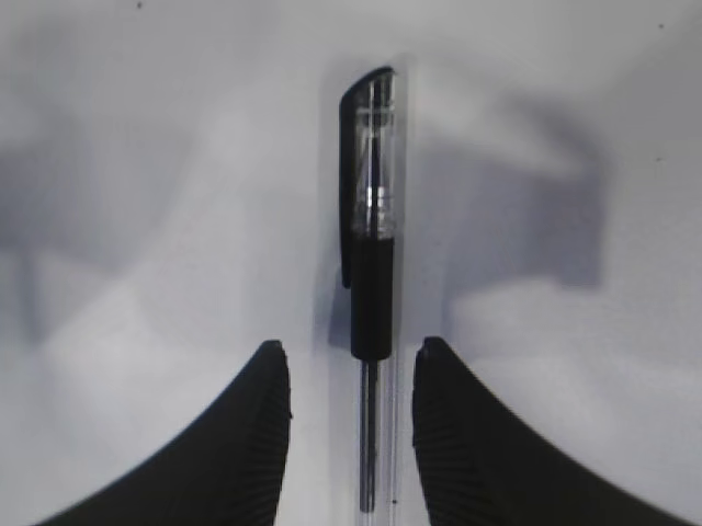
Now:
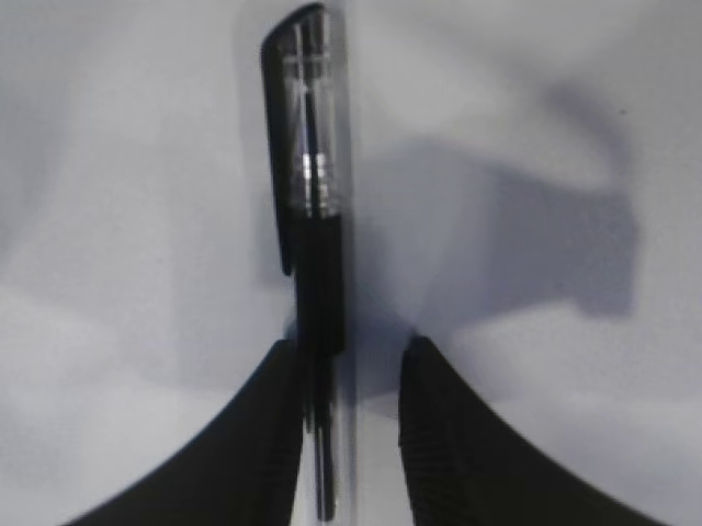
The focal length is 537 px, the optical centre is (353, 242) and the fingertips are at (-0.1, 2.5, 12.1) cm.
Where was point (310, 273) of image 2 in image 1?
[365, 287]
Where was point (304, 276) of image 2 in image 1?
[359, 289]
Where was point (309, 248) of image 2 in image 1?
[366, 264]
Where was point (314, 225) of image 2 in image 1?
[371, 245]
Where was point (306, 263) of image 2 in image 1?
[362, 278]
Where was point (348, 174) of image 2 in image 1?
[402, 201]
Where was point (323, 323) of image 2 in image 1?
[373, 329]
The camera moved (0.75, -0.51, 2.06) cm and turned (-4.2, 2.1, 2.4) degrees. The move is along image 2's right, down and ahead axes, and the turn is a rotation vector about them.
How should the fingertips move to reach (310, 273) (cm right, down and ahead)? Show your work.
Same point in image 1: (365, 287)
Lens distortion: small
With the camera's turn undone = (365, 287) rotated by (4.2, -2.1, -2.4) degrees = (346, 247)
Parallax in x = 346 - 310 = 36 px
Pixels from centre = 346 - 353 = -7 px
Depth = (focal length * move right - pixels from centre * move ahead) / parallax = (537 * 0.75 - (-7) * 2.06) / 36 = (402.75 - (-14.42)) / 36 = 417.17 / 36 = 11.6 cm
Right of the camera = (x - centre x) * depth / focal length = (310 - 353) * 11.6 / 537 = -0.9 cm
Down from the camera = (y - centre y) * depth / focal length = (273 - 242) * 11.6 / 537 = 0.7 cm
Offset = (right, down, depth) - fingertips = (-0.9, 0.7, 11.6) - (-0.1, 2.5, 12.1) = (-0.8, -1.8, -0.5) cm
Between the fingers? no
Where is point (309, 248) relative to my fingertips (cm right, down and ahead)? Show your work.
Same point in image 1: (366, 264)
Lens distortion: small
With the camera's turn undone = (366, 264) rotated by (4.2, -2.1, -2.4) degrees = (346, 224)
Parallax in x = 346 - 309 = 37 px
Pixels from centre = 346 - 353 = -7 px
Depth = (focal length * move right - pixels from centre * move ahead) / parallax = (537 * 0.75 - (-7) * 2.06) / 37 = (402.75 - (-14.42)) / 37 = 417.17 / 37 = 11.3 cm
Right of the camera = (x - centre x) * depth / focal length = (309 - 353) * 11.3 / 537 = -0.9 cm
Down from the camera = (y - centre y) * depth / focal length = (248 - 242) * 11.3 / 537 = 0.1 cm
Offset = (right, down, depth) - fingertips = (-0.9, 0.1, 11.3) - (-0.1, 2.5, 12.1) = (-0.8, -2.4, -0.8) cm
Between the fingers? no
